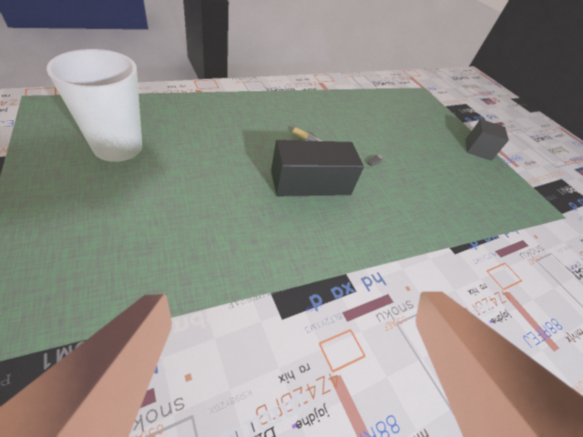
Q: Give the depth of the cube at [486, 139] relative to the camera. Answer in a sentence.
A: The distance from the camera to the cube at [486, 139] is 46.0 cm.
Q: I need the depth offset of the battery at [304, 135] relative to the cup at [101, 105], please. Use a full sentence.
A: The distance from the camera to the battery at [304, 135] minus the distance to the cup at [101, 105] comes out to 13.7 cm.
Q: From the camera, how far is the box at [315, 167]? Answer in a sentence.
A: From the viewpoint of this photo, the box at [315, 167] is 32.9 cm away.
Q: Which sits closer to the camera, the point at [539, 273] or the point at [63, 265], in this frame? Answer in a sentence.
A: Between the point at [539, 273] and the point at [63, 265], the one more in the foreground is the point at [63, 265].
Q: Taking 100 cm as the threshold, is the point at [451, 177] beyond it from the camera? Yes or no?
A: No.
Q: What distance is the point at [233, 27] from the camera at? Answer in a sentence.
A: Seen from the camera, the point at [233, 27] lies at a depth of 233.4 cm.
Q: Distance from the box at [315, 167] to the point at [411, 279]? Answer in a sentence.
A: The distance of the point at [411, 279] from the box at [315, 167] is about 14.9 cm.
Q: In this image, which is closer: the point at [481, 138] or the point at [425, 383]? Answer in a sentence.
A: Out of the point at [481, 138] and the point at [425, 383], closest to the camera is the point at [425, 383].
